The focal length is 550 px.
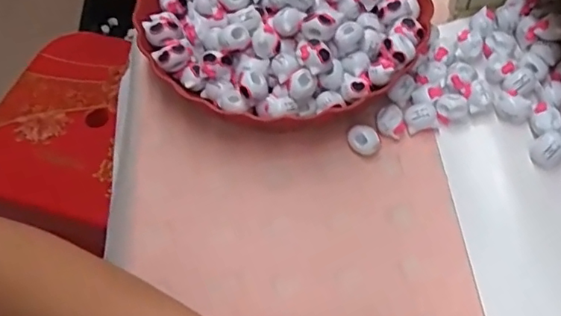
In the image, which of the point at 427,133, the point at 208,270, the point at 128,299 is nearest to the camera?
the point at 128,299

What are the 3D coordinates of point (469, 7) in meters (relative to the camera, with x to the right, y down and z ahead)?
(0.176, -0.140, 0.492)

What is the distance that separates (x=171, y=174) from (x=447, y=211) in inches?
8.58

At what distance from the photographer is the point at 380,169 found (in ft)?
1.383

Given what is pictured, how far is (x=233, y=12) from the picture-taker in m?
0.465

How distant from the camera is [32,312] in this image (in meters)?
0.339

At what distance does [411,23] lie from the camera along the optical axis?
1.420ft

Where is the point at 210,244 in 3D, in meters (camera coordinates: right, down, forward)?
(-0.050, 0.063, 0.405)

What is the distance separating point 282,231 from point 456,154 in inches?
5.99

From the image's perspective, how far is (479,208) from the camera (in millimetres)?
402

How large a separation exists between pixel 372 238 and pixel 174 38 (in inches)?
9.14

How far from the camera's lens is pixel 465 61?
1.484 feet

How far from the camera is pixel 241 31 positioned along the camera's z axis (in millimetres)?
441

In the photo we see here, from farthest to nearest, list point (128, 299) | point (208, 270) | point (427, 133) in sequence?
point (427, 133)
point (208, 270)
point (128, 299)

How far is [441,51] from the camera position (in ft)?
1.499

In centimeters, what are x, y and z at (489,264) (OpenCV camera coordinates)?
(14.9, 7.6, 37.9)

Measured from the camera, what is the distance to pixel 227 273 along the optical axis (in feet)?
1.293

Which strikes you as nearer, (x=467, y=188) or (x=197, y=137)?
(x=467, y=188)

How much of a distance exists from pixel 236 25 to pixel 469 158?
216mm

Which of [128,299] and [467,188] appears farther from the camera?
[467,188]

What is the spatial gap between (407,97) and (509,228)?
134mm

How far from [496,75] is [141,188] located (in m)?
0.303

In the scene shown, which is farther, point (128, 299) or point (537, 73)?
point (537, 73)
